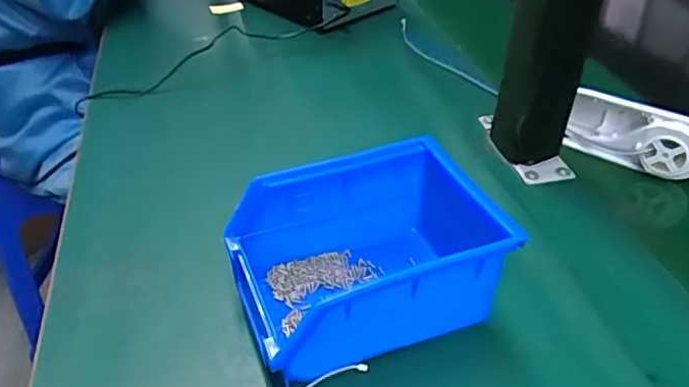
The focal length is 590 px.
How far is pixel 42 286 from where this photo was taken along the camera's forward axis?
1070mm

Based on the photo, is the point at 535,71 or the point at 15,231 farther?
the point at 15,231

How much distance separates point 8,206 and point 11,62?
26.3 centimetres

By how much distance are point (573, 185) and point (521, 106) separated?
7.3 centimetres

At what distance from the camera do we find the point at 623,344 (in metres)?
0.349

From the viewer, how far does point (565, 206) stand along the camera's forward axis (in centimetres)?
44.3

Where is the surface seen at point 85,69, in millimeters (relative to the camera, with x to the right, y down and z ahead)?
(-364, -174, 811)

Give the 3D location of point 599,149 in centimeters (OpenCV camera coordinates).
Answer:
(21.3, -3.7, 50.1)

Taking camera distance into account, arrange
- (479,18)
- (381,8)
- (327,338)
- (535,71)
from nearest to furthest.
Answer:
1. (327,338)
2. (535,71)
3. (381,8)
4. (479,18)

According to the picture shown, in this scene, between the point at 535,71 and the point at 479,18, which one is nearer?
the point at 535,71

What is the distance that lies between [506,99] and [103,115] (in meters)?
0.384

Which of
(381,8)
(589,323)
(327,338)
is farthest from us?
(381,8)

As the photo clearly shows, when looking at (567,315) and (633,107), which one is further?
(633,107)

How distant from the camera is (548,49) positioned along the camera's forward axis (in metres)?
0.424

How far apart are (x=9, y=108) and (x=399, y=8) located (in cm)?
54.8

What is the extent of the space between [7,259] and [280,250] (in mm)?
872

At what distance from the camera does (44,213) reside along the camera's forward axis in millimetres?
931

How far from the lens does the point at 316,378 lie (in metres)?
0.315

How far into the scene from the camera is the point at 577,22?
0.411 meters

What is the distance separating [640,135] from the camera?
46.8 cm

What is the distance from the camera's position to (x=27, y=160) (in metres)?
0.828

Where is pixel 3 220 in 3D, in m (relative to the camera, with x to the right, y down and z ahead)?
(-0.576, 0.046, 0.965)

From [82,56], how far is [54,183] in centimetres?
18.8
